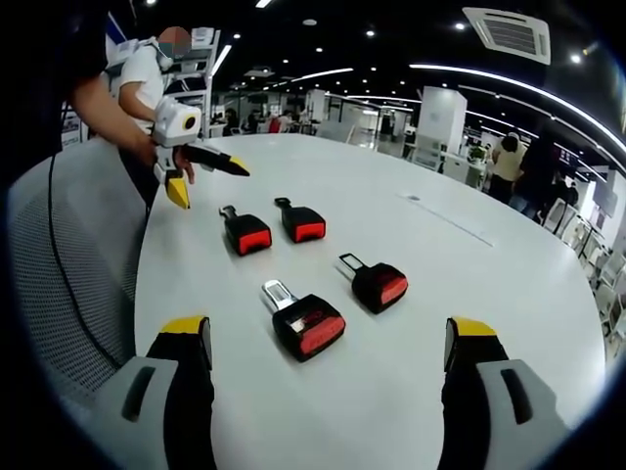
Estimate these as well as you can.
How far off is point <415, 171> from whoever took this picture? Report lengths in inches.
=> The camera is 37.4 in from point <415, 171>.
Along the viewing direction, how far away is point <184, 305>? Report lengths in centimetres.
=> Its depth is about 17.6 cm.
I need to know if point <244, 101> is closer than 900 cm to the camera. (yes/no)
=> Yes
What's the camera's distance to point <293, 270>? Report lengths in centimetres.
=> It's 25.3 cm away.
